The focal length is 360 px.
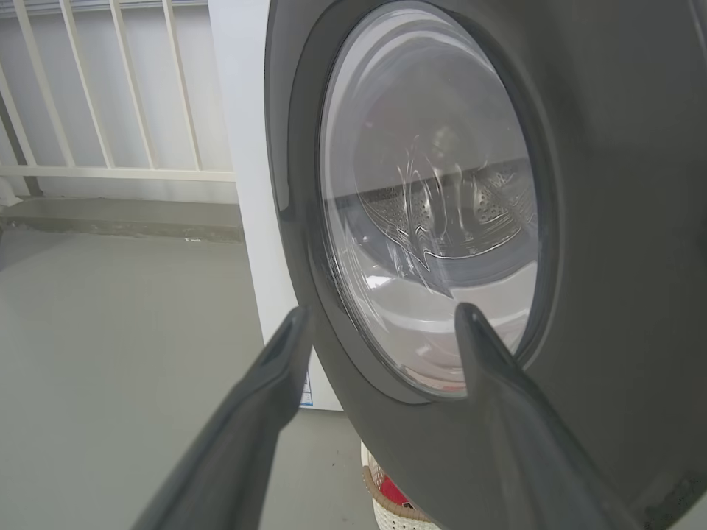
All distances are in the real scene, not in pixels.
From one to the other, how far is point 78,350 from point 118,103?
103.1cm

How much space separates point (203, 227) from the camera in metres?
1.515

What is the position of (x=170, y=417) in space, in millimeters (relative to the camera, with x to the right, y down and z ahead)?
(-359, 303, 717)

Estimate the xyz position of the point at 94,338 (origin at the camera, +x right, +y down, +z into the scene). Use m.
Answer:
(-0.666, 0.193, 0.960)

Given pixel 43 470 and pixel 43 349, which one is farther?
pixel 43 349

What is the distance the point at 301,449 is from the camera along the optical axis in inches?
25.15

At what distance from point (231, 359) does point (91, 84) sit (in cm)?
130.1

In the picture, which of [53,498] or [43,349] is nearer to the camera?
[53,498]

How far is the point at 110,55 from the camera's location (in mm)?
1388

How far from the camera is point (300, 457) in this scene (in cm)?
62.3

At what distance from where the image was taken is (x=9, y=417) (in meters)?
0.730

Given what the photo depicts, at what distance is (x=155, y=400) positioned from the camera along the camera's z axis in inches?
29.86

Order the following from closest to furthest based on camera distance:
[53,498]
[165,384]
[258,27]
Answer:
[258,27] < [53,498] < [165,384]

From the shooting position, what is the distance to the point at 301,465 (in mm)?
609

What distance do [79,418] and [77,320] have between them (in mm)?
415

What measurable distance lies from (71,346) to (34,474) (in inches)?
15.50

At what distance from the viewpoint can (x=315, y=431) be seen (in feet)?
2.206

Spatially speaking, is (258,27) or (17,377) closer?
(258,27)

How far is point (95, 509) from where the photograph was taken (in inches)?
21.78

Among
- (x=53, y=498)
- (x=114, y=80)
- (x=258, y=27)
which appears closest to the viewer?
(x=258, y=27)

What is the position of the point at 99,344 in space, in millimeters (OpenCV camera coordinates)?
(-639, 203, 936)

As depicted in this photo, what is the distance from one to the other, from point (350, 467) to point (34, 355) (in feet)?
2.765

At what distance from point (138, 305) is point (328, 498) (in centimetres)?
84.3
